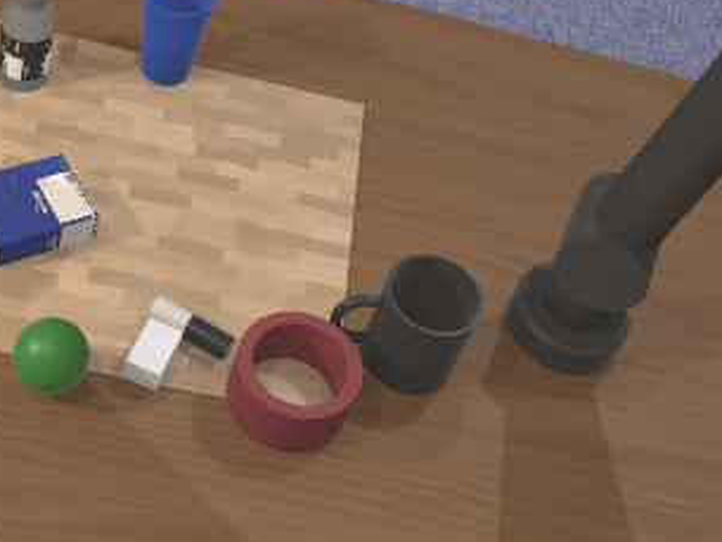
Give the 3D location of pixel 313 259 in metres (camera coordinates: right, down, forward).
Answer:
(-0.041, -0.010, 1.212)

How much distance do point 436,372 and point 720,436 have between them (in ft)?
0.860

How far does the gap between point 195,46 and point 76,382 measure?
0.367 m

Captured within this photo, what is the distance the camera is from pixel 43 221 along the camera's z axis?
1.127 m

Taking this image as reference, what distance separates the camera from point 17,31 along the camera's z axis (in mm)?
1193

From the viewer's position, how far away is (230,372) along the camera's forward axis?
109.2 centimetres

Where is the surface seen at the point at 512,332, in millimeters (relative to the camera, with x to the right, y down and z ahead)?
(130, 52, 1211)

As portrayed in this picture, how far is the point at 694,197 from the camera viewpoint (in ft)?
3.469

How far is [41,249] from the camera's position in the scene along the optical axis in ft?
3.729

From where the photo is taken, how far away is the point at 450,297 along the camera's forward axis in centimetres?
116.0

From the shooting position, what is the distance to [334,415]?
3.483 feet

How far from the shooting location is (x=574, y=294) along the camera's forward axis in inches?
44.98

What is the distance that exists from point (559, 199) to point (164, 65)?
396 millimetres
